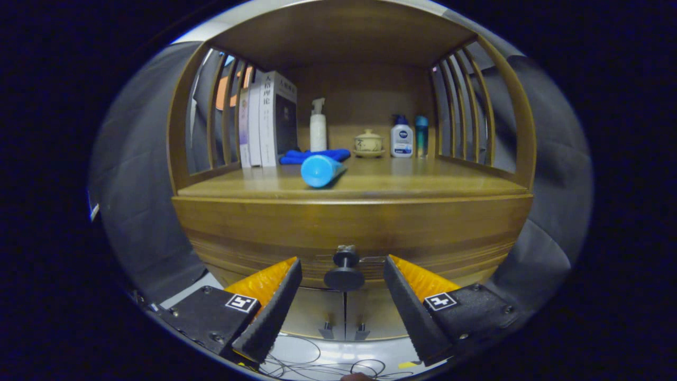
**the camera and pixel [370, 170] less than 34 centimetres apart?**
Yes

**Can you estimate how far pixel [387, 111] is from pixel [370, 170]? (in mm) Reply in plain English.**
Pixel [370, 170] and pixel [387, 111] sit about 299 millimetres from each other.

